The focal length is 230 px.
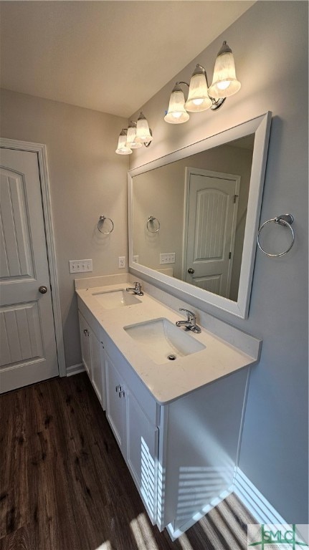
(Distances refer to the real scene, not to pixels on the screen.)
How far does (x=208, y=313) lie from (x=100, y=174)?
1527 mm

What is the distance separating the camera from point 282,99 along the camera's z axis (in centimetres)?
87

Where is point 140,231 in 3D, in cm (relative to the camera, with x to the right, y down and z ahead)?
(-13, -39, 206)

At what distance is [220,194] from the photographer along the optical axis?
1250 millimetres

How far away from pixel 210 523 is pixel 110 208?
223 centimetres

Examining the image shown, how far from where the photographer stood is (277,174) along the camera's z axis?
36.1 inches

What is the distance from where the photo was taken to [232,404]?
44.8 inches

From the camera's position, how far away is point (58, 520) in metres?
1.16

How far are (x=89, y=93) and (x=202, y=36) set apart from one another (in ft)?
2.86

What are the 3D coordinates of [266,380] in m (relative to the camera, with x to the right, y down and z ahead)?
(0.53, 0.50, 1.07)

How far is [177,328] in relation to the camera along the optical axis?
1.41 m

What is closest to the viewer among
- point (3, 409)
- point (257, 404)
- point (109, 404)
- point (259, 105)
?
point (259, 105)

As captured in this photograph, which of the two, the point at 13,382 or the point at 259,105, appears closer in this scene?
the point at 259,105

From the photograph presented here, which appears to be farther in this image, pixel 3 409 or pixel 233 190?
pixel 3 409

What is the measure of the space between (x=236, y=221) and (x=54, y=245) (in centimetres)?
149

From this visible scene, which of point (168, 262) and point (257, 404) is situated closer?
point (257, 404)

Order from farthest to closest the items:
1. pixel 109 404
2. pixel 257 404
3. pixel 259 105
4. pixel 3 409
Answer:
pixel 3 409 > pixel 109 404 > pixel 257 404 > pixel 259 105

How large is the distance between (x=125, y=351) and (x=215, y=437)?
624 millimetres

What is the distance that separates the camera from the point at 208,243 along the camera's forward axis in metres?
1.38

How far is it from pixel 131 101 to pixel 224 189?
1158mm

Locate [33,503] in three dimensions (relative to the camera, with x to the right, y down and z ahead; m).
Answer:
(-0.65, 1.24, 1.23)

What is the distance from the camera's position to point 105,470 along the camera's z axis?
140 cm

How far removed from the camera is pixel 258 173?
96 cm
